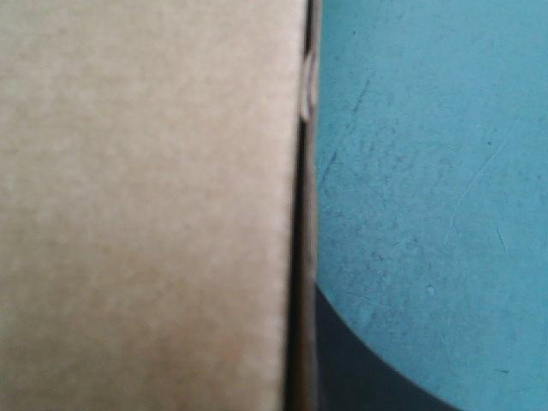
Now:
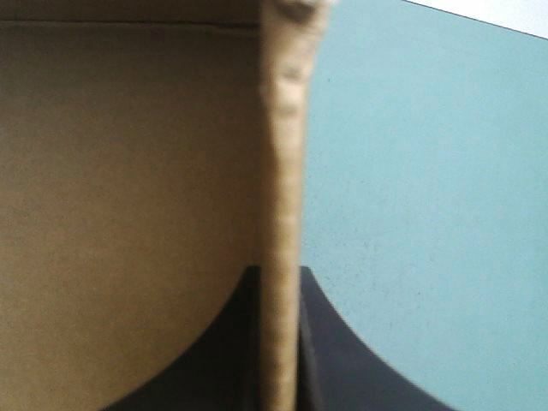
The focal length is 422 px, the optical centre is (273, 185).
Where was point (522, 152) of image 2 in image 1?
out of view
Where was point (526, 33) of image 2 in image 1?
out of view
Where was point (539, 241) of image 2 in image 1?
out of view
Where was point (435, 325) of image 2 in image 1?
out of view
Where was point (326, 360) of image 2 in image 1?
on the gripper
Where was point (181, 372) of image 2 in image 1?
on the gripper
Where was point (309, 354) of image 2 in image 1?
on the gripper
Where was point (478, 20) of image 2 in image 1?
out of view
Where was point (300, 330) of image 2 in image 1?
on the gripper
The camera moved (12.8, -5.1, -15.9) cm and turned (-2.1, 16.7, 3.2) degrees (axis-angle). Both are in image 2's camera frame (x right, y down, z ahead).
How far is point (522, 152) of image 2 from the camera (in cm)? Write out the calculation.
Match in image 1: out of view, so can't triangulate
Depth ≈ 49.2 cm
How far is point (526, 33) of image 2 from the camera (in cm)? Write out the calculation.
Match in image 1: out of view, so can't triangulate
Depth ≈ 54.8 cm
